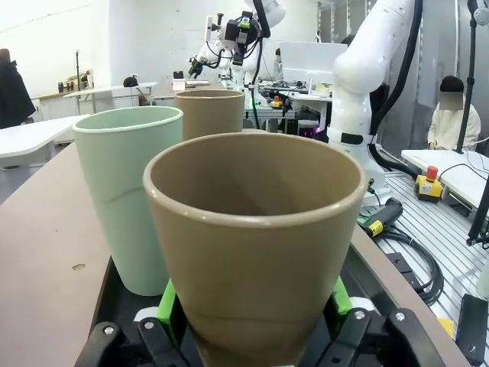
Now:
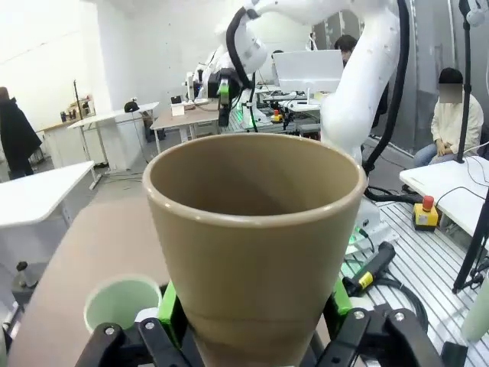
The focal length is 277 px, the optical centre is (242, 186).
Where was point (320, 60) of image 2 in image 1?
[325, 52]
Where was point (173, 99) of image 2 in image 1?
[175, 73]
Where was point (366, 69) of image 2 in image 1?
[382, 23]
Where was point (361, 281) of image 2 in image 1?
[372, 227]
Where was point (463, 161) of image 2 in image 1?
[462, 153]
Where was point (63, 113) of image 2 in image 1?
[60, 84]
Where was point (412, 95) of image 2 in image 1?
[411, 103]
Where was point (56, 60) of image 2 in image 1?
[61, 32]
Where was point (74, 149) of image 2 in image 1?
hidden
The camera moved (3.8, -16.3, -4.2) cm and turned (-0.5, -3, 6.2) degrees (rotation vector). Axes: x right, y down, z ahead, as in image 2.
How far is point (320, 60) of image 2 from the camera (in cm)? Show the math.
In image 1: (325, 52)
Lens distortion: too large to triangulate
Depth: about 194.4 cm
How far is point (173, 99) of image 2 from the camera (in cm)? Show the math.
In image 1: (175, 73)
Lens distortion: too large to triangulate
Depth: about 211.6 cm
